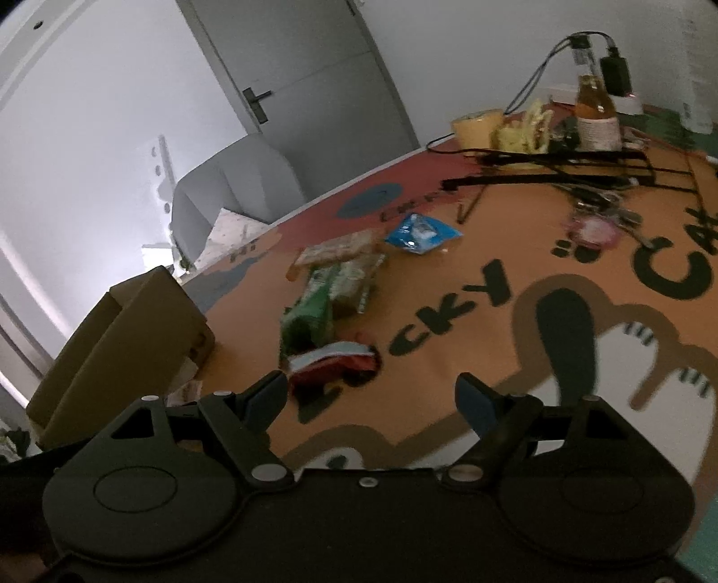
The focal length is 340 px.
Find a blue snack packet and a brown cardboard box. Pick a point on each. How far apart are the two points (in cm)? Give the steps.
Blue snack packet: pixel (420, 233), depth ≈ 26.7 cm
Brown cardboard box: pixel (125, 353), depth ≈ 22.4 cm
Difference across the image ≈ 26.3 cm
Depth difference = 26.7 - 22.4 = 4.3 cm
Straight-line distance = √(difference across the image² + depth difference²) = √(26.3² + 4.3²) = 26.6 cm
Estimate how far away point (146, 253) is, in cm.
154.0
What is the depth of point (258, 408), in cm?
10.7
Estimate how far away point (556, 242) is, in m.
0.227
